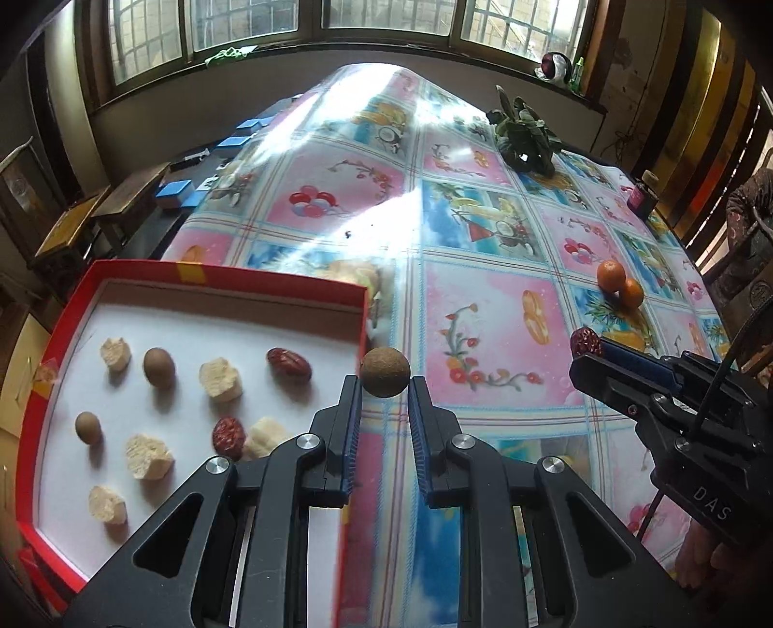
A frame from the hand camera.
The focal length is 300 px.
A string stretched from the brown round fruit at (385, 369) to the red date at (285, 363) would measure 7cm.
From the image, the width of the brown round fruit at (385, 369) is estimated at 2cm.
Looking through the camera, the brown round fruit at (385, 369) is about 12cm away.
